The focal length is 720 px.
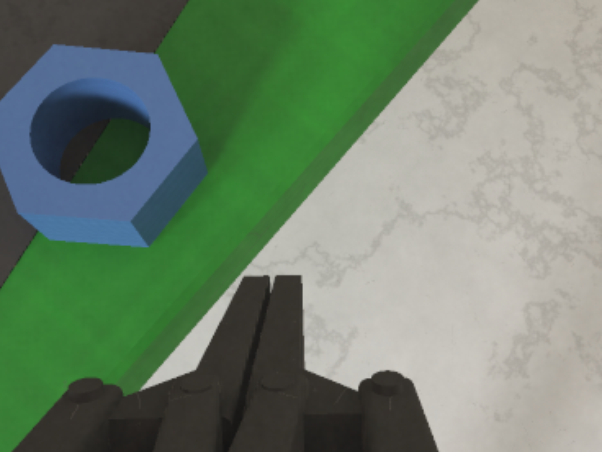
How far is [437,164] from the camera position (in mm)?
1073

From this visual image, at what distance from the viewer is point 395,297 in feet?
3.325

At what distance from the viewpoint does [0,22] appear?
0.603 ft

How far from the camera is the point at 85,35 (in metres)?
0.183

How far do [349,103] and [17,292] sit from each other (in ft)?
0.291

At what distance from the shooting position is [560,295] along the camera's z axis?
3.335 ft

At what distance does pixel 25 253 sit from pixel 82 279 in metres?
0.014

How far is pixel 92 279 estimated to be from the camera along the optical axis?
0.166 m

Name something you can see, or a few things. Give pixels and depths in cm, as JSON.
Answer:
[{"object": "nut", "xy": [74, 105], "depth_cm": 16.5}]

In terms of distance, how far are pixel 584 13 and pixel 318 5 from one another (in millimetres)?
1114

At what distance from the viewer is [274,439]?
3.37 inches

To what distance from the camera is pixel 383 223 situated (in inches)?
41.13

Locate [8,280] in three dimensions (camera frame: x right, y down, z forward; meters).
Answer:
(-0.065, 0.012, 0.166)

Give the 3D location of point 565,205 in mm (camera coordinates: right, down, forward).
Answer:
(399, -31, 1057)
